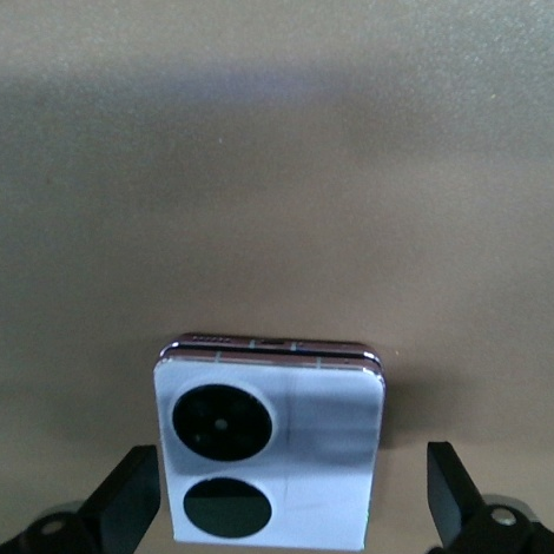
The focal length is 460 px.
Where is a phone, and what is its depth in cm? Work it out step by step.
Position in the image: (269, 421)
Edge pixels: (160, 436), (377, 448)
Apparent size = sqrt((377 - 160)**2 + (448 - 436)**2) = 217 px
Real size ~ 6.9 cm
Depth = focal length * real size / apparent size = 460 * 6.9 / 217 = 14.6 cm
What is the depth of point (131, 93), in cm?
11.7
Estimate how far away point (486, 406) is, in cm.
15.6
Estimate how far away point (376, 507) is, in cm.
17.7
